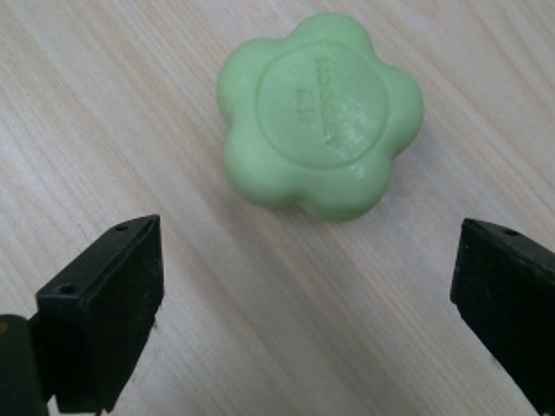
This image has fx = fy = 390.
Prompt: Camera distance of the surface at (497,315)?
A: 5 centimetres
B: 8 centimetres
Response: B

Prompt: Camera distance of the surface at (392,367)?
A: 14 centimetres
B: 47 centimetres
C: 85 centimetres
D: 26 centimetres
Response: A

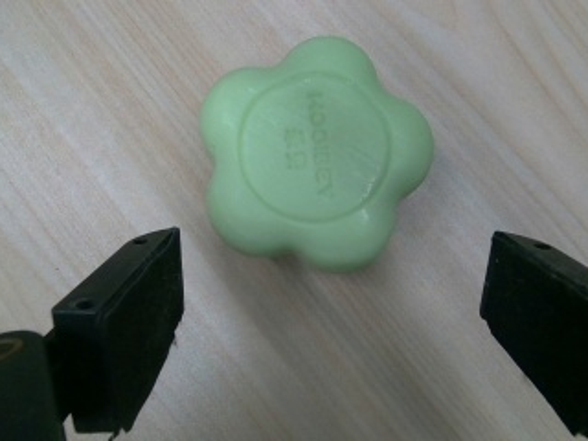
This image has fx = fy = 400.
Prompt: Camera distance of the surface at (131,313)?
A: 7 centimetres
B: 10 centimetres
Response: A

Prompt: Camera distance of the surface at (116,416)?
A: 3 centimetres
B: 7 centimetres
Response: B

